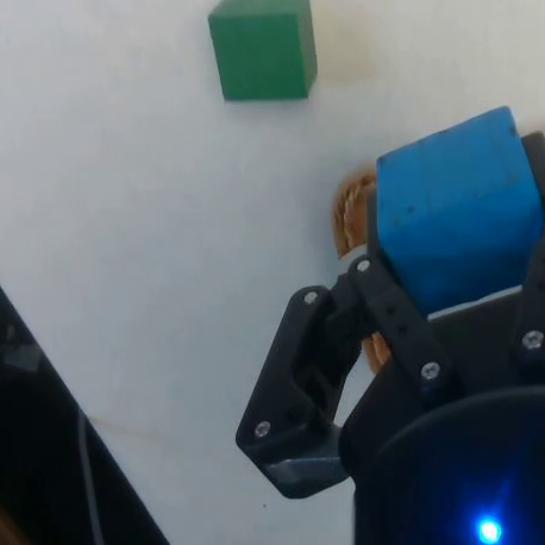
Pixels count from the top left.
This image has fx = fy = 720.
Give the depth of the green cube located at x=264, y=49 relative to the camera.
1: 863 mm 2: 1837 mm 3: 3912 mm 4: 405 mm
4

